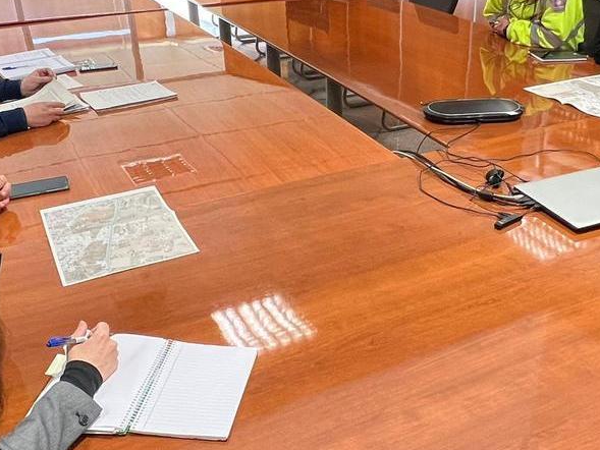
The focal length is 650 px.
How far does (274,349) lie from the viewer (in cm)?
110

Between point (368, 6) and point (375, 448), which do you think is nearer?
point (375, 448)

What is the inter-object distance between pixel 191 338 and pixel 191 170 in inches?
27.8

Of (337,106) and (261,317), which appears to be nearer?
(261,317)

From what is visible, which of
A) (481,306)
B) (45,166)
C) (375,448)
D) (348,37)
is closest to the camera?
(375,448)

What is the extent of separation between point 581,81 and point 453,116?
693 millimetres

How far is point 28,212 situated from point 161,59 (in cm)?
136

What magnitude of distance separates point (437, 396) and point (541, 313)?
29 centimetres

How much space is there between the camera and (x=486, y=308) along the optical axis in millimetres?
1158

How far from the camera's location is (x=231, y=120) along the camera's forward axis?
208 cm

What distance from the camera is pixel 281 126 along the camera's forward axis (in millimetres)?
2023

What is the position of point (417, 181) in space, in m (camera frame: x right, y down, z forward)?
(0.30, -0.11, 1.64)

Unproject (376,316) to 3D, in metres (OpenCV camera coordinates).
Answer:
(0.14, 0.16, 1.16)

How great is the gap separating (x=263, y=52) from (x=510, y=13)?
8.93 feet

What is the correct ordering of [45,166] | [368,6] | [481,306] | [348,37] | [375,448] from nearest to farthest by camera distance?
[375,448] → [481,306] → [45,166] → [348,37] → [368,6]

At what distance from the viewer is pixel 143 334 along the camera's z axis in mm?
1140

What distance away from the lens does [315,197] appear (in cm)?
158

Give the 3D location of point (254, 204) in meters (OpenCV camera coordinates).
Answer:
(-0.11, -0.05, 1.55)

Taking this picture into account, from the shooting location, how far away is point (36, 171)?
5.79ft

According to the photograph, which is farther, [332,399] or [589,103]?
[589,103]

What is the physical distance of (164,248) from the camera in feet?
4.55

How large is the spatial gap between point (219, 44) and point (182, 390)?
225 centimetres

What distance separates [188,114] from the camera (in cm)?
214
